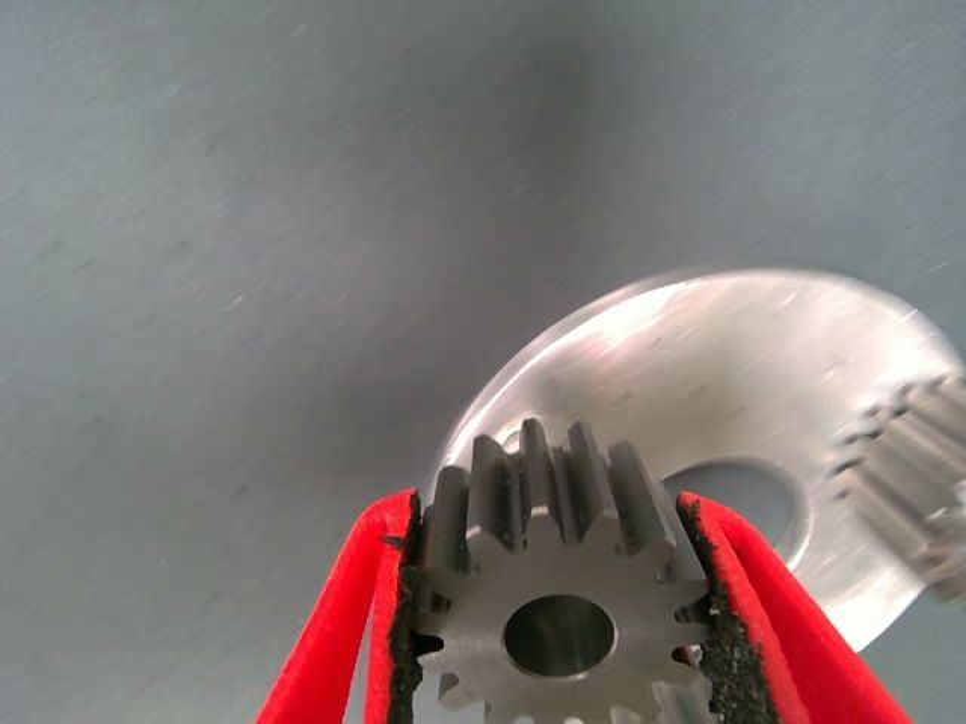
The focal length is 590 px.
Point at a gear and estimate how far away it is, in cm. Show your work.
Pixel: (562, 576)
Edges: (421, 571), (702, 571)
Apparent size = 702 - 421 = 281 px
Real size ~ 3.7 cm
Depth = focal length * real size / apparent size = 590 * 3.7 / 281 = 7.8 cm
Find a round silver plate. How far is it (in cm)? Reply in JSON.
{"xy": [756, 365], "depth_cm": 13.6}
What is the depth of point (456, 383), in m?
0.14
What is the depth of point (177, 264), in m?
0.12
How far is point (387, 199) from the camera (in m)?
0.12
